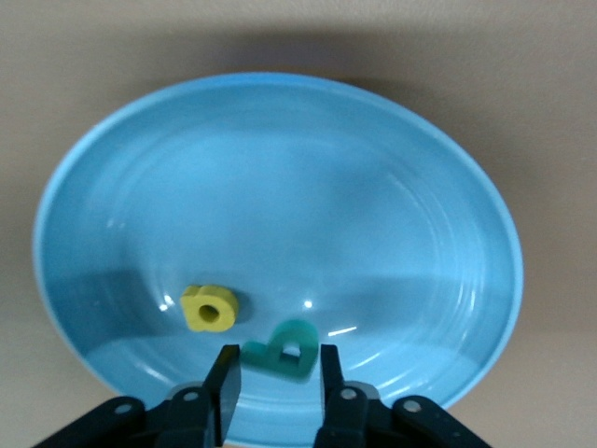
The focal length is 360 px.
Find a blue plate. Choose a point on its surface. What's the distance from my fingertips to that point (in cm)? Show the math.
Where the fingertips would meet: at (278, 364), depth: about 16.4 cm
Blue plate: at (280, 187), depth: about 14.5 cm
Forward = object depth - fingertip depth = 14.5 - 16.4 = -1.9 cm
Right of the fingertips: about 0.2 cm
Down from the fingertips: about -7.9 cm
Total distance = sqrt(forward^2 + right^2 + down^2) = sqrt((-1.9)^2 + 0.2^2 + (-7.9)^2) = 8.1 cm
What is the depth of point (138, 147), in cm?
13.1
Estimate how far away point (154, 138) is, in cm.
13.1
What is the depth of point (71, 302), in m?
0.16
